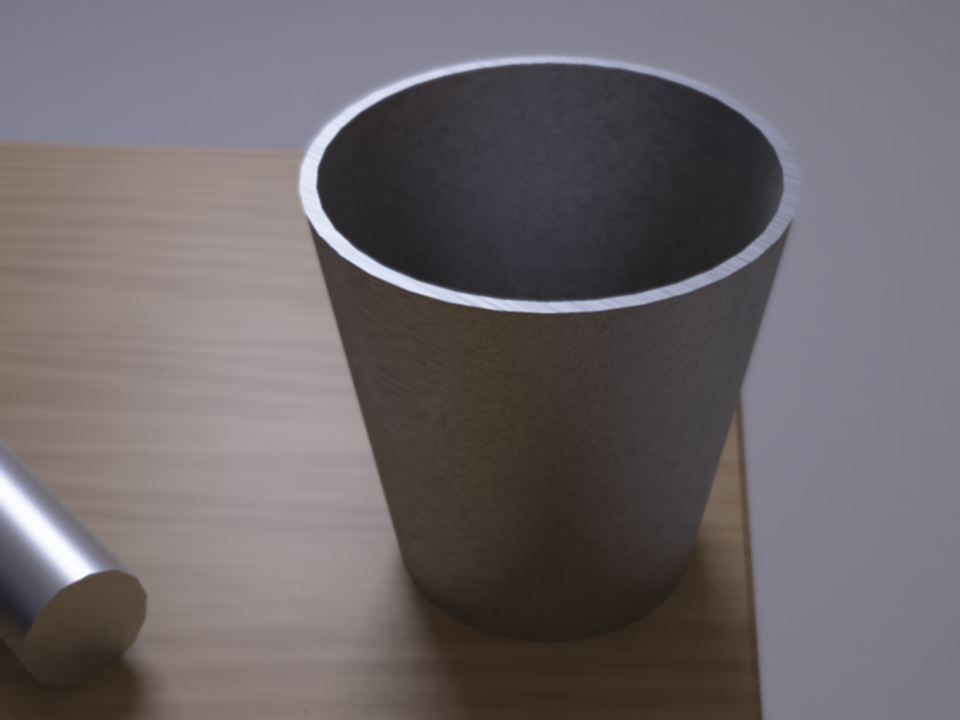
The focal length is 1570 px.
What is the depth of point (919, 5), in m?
2.65
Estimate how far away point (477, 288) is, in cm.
34.4
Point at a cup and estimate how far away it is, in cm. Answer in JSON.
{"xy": [548, 403], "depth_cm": 26.7}
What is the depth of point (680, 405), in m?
0.28
